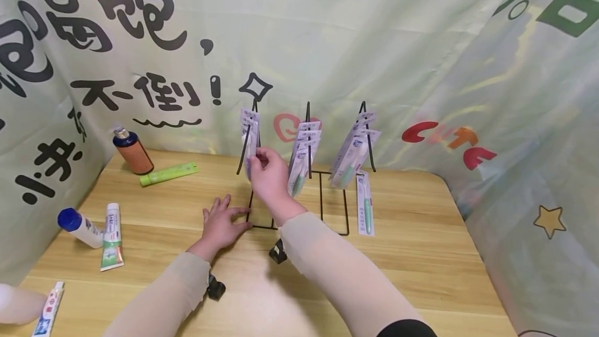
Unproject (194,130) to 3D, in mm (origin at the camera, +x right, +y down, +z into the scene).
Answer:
(-279, -111, 639)

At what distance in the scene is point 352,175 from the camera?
1.815ft

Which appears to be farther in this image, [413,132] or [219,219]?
[413,132]

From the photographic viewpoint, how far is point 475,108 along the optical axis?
23.01 inches

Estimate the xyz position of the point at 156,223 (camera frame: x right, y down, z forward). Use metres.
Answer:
(-0.343, 0.145, 0.569)

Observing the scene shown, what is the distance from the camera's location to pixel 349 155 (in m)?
0.510

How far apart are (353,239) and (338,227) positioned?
0.047 metres

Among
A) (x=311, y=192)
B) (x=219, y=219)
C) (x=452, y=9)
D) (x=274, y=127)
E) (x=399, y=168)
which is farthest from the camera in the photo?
(x=399, y=168)

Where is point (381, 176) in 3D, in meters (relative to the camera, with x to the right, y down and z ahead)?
(0.248, 0.025, 0.781)

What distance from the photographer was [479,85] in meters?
0.532

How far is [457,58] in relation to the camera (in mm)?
477

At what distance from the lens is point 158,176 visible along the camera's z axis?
64.2 cm

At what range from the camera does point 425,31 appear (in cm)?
43.5

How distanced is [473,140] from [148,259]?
0.822 meters

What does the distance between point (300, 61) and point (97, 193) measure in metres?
0.612

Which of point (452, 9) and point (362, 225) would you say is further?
point (362, 225)

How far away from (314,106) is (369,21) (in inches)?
8.23

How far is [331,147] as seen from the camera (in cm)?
68.5

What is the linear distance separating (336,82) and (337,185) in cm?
25.6

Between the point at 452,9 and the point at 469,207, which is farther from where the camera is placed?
the point at 469,207

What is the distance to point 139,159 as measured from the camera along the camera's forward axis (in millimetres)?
615

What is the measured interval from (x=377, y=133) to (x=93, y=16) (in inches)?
21.17

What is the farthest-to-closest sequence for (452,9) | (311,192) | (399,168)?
(399,168) → (311,192) → (452,9)
